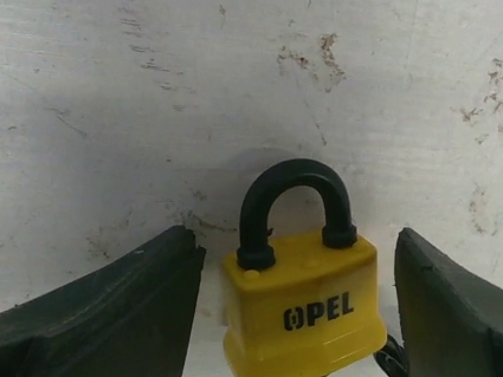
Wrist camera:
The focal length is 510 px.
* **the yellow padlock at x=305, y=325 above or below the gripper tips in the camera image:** below
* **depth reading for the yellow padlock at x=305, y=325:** 142 mm
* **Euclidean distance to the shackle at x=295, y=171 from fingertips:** 20 mm
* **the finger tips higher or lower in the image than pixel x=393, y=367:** higher
